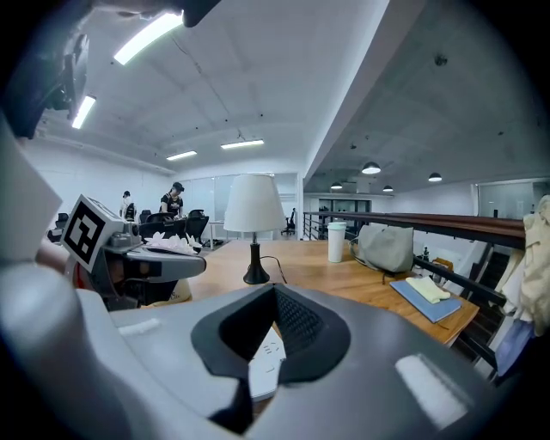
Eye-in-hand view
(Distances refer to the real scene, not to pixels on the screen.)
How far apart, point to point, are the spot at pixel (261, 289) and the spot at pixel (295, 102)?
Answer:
3646mm
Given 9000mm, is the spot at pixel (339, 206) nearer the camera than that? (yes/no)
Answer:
yes
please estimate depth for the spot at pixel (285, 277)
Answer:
469mm
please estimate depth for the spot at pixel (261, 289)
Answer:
99mm
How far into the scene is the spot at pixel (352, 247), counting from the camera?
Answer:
697mm
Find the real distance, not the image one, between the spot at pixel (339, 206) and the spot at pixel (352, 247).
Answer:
5613mm
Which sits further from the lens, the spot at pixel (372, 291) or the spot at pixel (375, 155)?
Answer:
the spot at pixel (375, 155)
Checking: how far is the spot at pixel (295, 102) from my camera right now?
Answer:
2408mm
